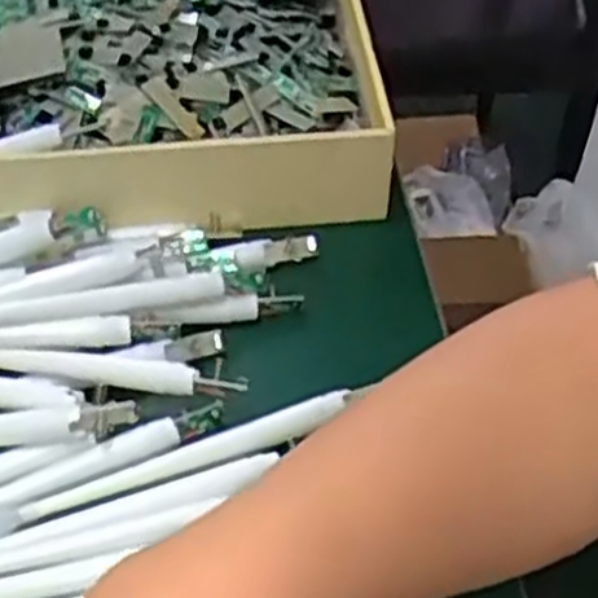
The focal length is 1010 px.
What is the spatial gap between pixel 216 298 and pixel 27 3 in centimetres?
19.4

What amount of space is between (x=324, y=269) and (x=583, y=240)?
0.587m

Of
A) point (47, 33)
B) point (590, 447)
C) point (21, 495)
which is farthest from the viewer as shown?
point (47, 33)

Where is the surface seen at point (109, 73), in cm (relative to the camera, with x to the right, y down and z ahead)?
(-8.0, -9.4, 42.1)

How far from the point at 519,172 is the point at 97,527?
1.195m

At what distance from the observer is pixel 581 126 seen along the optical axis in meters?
1.249

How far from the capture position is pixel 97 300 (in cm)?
36.2

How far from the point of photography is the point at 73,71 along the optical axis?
1.376 ft

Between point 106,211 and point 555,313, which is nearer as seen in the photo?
point 555,313

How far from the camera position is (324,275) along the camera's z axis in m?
0.408

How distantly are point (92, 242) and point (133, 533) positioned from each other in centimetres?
12.1

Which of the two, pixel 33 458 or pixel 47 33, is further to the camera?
pixel 47 33

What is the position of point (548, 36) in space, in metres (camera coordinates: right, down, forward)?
(0.265, -0.280, 1.116)

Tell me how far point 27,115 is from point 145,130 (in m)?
0.053

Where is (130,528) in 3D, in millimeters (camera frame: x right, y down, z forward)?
(-55, 74, 323)

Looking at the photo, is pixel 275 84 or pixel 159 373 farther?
pixel 275 84

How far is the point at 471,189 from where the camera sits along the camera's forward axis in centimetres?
89.6

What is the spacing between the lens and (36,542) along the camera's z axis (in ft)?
1.043

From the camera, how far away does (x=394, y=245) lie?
425 mm

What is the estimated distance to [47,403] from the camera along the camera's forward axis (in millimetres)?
344

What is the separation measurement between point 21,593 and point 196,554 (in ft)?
0.319

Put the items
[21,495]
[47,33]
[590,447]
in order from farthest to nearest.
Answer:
[47,33], [21,495], [590,447]

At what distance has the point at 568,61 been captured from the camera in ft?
3.661
